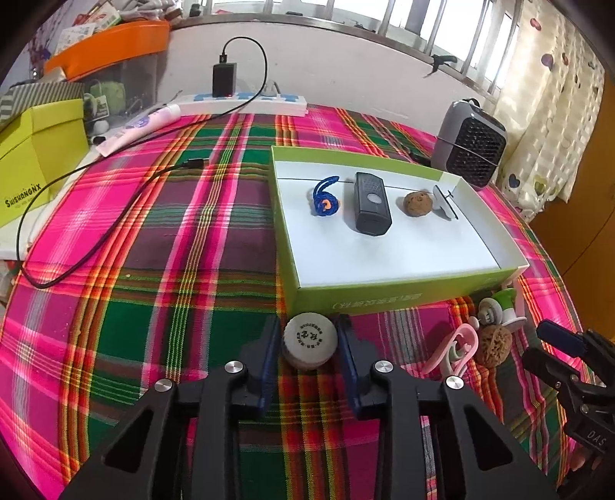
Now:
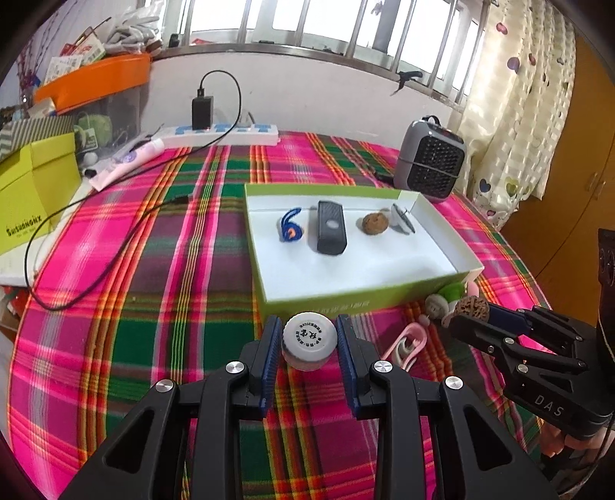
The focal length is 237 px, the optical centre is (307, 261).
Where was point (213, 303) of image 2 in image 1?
[225, 284]
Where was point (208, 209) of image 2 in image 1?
[226, 175]
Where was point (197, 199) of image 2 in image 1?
[214, 164]
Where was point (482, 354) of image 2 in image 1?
[522, 361]
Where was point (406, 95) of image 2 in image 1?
[440, 79]
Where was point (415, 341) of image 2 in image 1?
[467, 346]
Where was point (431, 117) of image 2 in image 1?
[471, 100]
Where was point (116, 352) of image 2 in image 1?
[102, 339]
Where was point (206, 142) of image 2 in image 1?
[227, 109]
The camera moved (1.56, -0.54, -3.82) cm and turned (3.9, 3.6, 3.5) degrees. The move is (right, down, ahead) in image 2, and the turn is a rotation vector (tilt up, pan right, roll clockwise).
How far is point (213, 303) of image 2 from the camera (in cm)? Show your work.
In image 1: (225, 284)
Lens distortion: too large to triangulate
Depth ≈ 17.1 cm
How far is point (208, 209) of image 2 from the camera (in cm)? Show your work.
In image 1: (226, 175)
Lens distortion: too large to triangulate
Depth ≈ 24.6 cm
